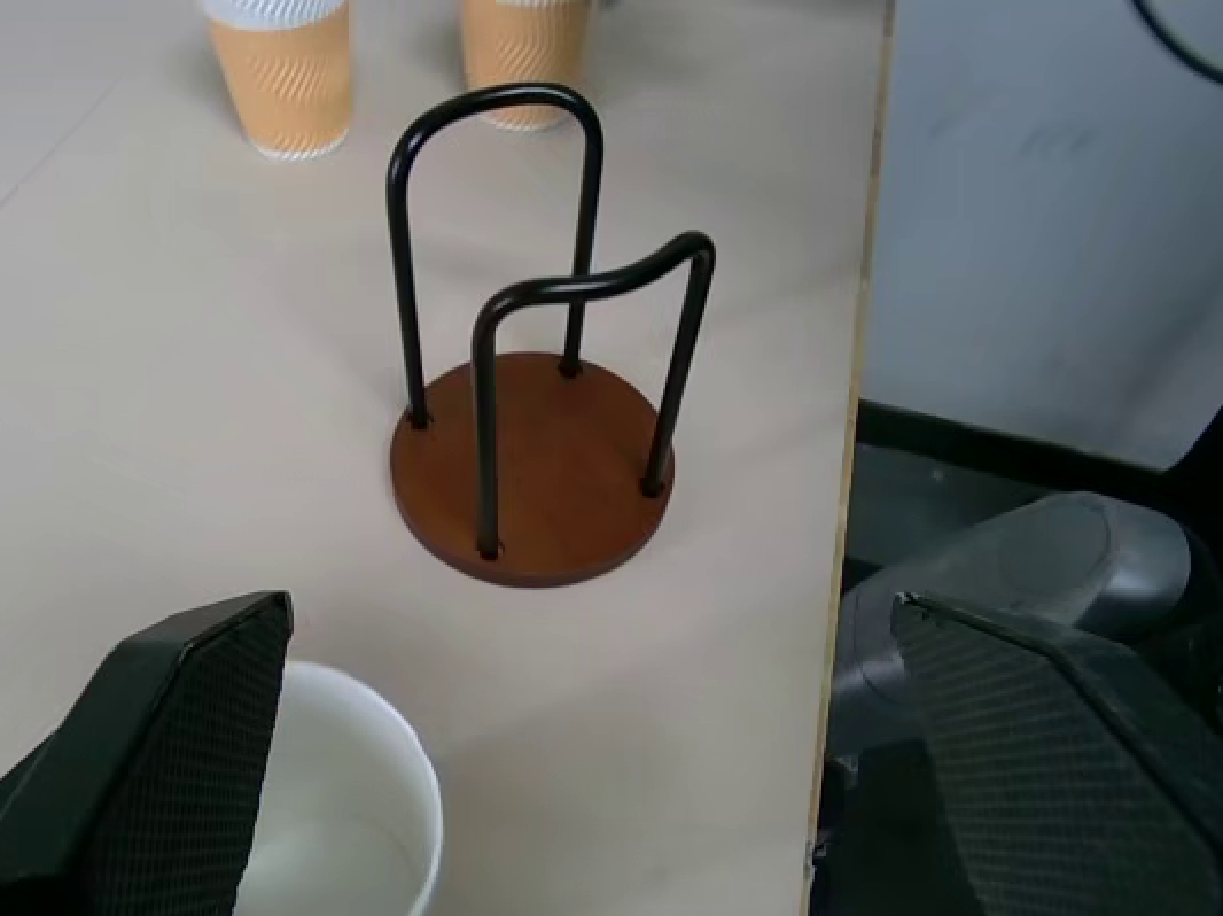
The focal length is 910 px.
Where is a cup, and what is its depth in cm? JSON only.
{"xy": [278, 47], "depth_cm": 38.9}
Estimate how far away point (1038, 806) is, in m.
0.078
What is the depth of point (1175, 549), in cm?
43.7
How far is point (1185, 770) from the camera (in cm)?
6.5
